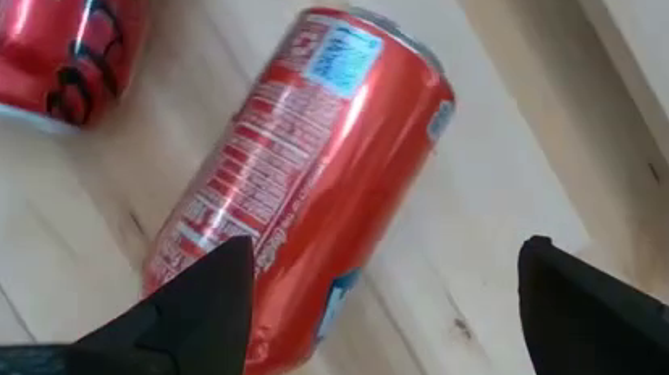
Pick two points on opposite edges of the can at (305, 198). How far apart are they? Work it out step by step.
Actual size ≈ 5.5 cm
Edge pixels: (220, 144), (375, 243)
Size in pixels = sqrt((375 - 220)^2 + (243 - 144)^2) = 184 px
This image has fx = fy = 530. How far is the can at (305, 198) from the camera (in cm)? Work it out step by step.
Distance = focal length * actual size / size in pixels = 530 * 5.5 / 184 = 15.8 cm
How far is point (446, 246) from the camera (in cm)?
22.3
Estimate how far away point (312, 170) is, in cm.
14.8
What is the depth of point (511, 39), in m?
0.232
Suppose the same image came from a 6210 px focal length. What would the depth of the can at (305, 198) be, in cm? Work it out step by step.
Distance = focal length * actual size / size in pixels = 6210 * 5.5 / 184 = 185.6 cm
